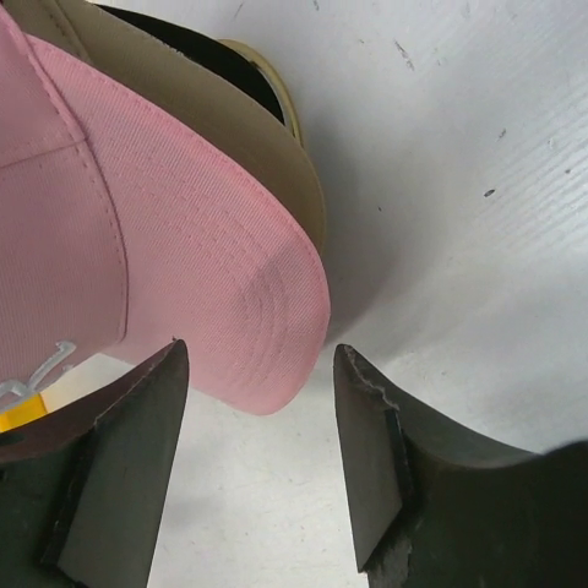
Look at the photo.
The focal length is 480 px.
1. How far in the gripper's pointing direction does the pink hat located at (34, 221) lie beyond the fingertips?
32 mm
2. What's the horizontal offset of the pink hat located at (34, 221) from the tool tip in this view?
71 mm to the left
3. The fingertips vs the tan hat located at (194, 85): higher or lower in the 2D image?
lower
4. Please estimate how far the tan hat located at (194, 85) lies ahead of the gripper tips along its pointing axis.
83 mm
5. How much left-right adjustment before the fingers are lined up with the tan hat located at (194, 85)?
24 mm to the left
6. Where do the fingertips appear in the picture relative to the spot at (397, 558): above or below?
above
